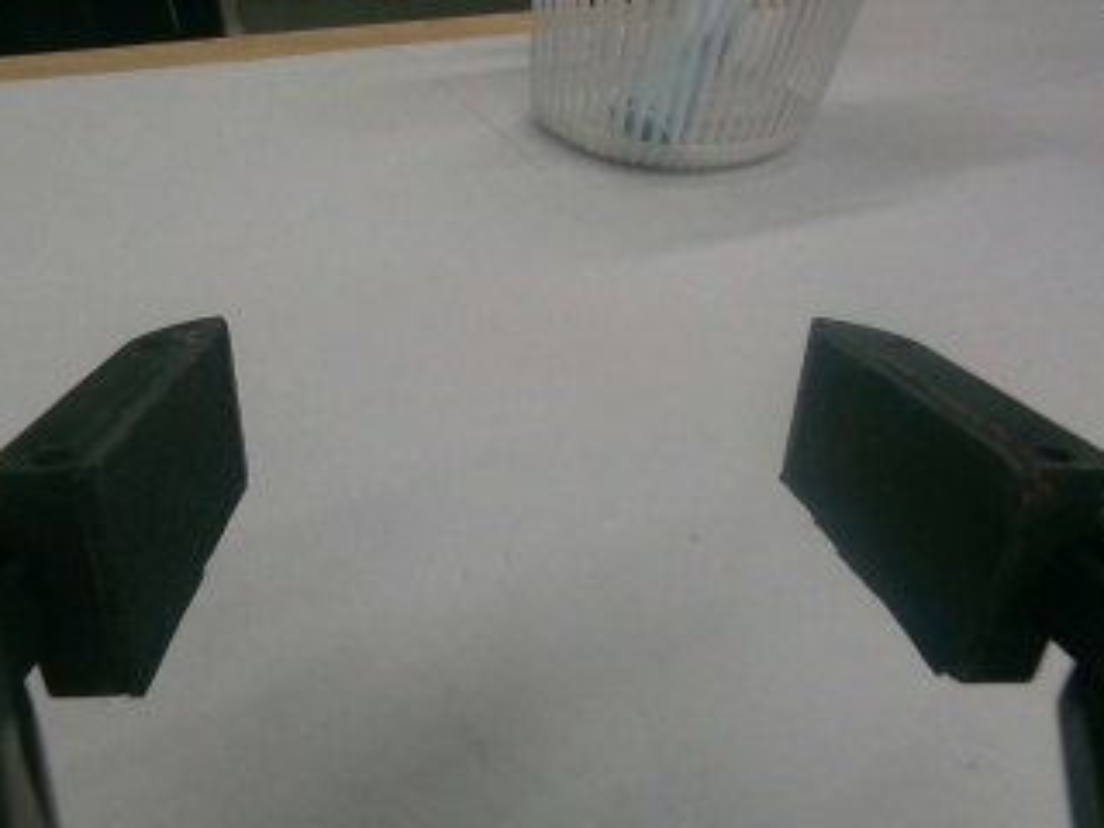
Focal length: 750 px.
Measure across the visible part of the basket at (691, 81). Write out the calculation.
True span ~ 12.1 cm
Edges: (529, 86), (829, 86)
Span in the image = 829 - 529 = 300 px
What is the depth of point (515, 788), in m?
0.124
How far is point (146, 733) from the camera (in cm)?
12.6
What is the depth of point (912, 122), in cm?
35.7
